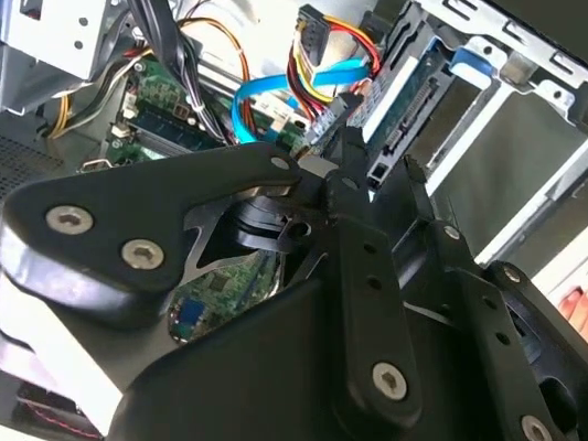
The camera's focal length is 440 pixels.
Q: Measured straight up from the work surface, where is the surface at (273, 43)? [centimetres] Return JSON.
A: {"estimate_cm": 0.0}
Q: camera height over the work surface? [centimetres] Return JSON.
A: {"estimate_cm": 33.6}
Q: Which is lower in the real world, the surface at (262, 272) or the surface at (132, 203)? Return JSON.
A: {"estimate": "surface at (262, 272)"}
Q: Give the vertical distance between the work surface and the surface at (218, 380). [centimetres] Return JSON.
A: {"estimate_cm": 29.8}
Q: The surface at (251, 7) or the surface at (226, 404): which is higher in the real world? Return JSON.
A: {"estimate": "surface at (226, 404)"}
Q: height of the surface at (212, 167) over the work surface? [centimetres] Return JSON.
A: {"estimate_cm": 25.1}
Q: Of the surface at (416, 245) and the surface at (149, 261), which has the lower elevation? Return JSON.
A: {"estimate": "surface at (416, 245)"}
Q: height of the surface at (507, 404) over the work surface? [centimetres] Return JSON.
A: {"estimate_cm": 29.4}
